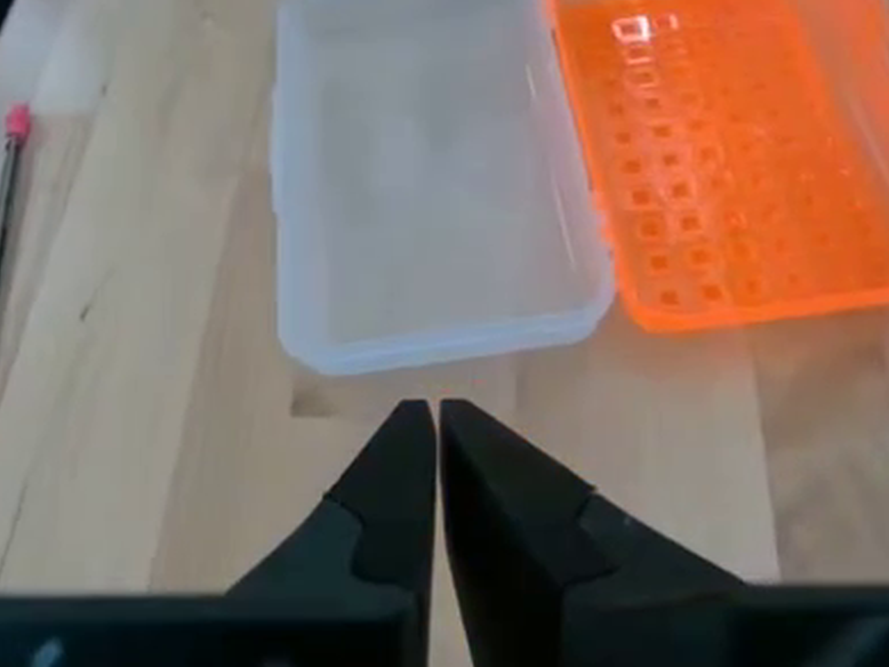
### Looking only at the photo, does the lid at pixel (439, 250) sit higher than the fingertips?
yes

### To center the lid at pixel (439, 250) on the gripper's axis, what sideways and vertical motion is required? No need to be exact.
right: 19 mm, then down: 37 mm

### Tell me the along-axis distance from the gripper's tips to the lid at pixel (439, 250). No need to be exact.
approximately 233 mm

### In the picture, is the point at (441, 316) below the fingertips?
no

